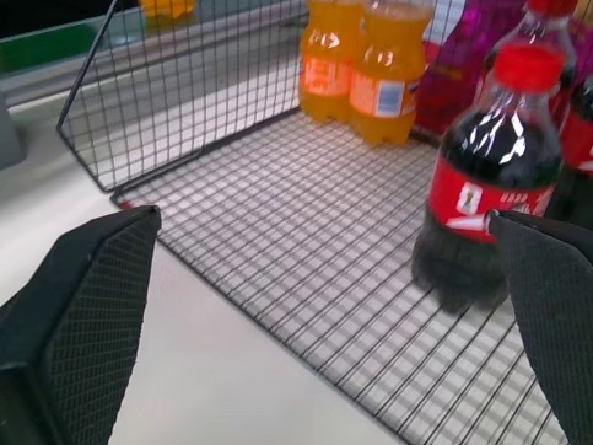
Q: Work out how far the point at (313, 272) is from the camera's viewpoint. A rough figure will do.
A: The point at (313, 272) lies at roughly 0.33 metres from the camera.
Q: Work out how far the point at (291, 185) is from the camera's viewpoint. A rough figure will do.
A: The point at (291, 185) lies at roughly 0.41 metres from the camera.
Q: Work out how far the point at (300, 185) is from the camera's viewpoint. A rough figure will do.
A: The point at (300, 185) lies at roughly 0.41 metres from the camera.
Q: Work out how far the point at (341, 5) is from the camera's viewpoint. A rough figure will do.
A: The point at (341, 5) lies at roughly 0.42 metres from the camera.
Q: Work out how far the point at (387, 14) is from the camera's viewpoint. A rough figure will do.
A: The point at (387, 14) lies at roughly 0.39 metres from the camera.
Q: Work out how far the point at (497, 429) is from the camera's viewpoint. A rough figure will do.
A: The point at (497, 429) lies at roughly 0.25 metres from the camera.
